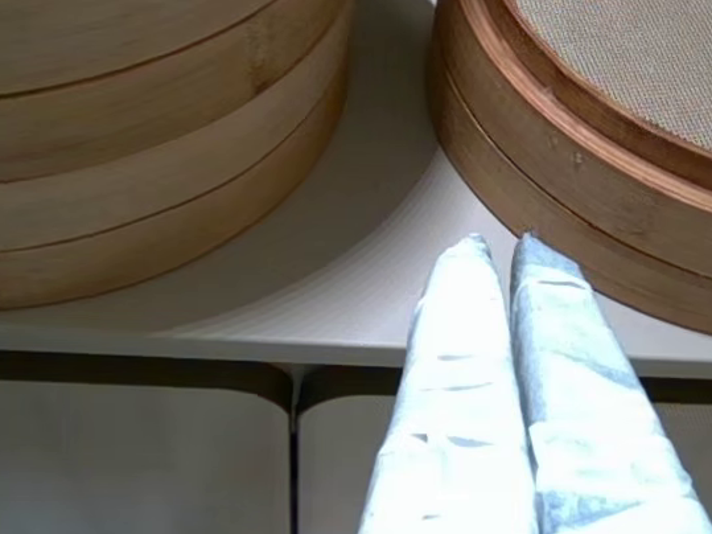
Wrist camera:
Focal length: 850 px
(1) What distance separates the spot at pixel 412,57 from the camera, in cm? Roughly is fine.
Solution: 39 cm
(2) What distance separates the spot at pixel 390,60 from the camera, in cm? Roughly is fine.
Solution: 39 cm
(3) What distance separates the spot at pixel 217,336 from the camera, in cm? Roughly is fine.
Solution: 30 cm
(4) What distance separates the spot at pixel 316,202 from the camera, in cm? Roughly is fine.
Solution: 34 cm
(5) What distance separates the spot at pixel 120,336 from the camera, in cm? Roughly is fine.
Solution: 30 cm
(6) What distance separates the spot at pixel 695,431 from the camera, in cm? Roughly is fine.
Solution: 35 cm
